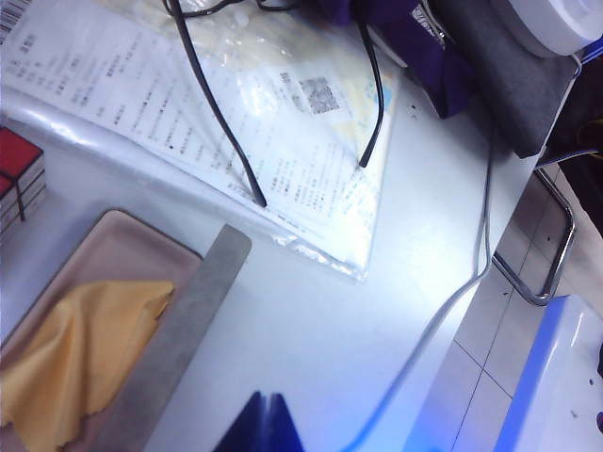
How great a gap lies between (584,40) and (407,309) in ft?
1.11

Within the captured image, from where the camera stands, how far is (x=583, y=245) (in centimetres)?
175.1

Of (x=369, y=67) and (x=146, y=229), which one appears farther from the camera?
(x=369, y=67)

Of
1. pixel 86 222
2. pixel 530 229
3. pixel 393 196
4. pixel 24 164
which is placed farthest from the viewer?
pixel 530 229

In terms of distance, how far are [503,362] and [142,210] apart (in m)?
1.35

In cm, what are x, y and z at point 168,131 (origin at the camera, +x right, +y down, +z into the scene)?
(-9.1, -6.1, 27.5)

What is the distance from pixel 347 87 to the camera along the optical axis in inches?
14.39

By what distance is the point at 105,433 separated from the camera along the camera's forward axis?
0.532ft

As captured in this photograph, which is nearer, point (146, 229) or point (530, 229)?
point (146, 229)

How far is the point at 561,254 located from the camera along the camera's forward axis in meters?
1.61

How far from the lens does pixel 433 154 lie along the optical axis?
1.330ft

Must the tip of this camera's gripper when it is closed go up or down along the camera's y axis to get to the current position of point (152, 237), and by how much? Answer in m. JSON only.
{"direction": "up", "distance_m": 0.031}

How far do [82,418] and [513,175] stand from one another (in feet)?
1.42

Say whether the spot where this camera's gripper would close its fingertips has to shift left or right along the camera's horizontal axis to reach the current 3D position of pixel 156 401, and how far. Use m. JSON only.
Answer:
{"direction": "left", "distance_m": 0.052}

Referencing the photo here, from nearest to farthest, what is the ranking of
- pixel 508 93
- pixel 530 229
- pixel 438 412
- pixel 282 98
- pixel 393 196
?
pixel 282 98, pixel 393 196, pixel 508 93, pixel 438 412, pixel 530 229

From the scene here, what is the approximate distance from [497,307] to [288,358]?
4.184ft

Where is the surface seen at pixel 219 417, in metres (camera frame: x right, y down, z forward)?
(-0.053, 0.112, 0.253)

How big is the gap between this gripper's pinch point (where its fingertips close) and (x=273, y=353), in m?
0.19

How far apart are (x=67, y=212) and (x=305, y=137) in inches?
6.72

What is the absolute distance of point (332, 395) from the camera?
0.29m

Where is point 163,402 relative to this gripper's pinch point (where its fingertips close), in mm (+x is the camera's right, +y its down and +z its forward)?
(-50, 33, 78)

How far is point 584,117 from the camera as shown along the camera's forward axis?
119.4 cm

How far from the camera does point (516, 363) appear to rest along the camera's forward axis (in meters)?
1.36

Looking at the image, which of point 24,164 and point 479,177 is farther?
point 479,177

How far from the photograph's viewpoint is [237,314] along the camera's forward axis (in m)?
0.27

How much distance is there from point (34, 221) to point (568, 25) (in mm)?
479

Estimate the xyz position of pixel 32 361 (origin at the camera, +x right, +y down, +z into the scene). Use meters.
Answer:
(-0.133, 0.064, 0.205)
